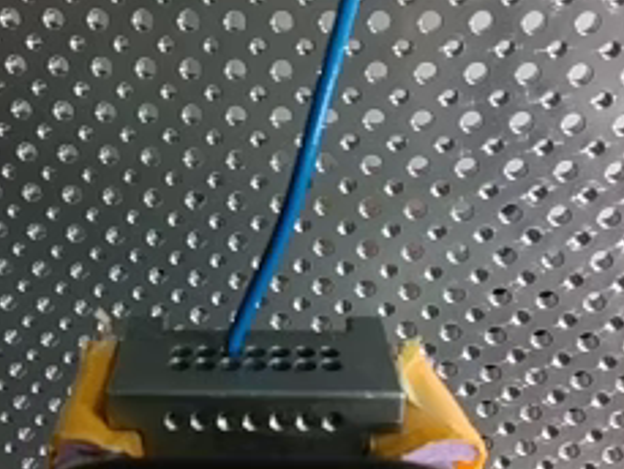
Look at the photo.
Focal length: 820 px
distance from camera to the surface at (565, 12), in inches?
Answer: Estimated at 13.2 inches.
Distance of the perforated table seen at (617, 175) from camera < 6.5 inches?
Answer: no
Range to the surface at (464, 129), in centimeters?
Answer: It's 35.5 centimeters away.
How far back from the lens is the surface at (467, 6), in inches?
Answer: Maybe 13.3 inches.
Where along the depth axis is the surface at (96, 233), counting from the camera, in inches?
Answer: It's roughly 15.3 inches from the lens.
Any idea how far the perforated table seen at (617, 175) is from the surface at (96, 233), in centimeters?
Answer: About 23.4 centimeters.
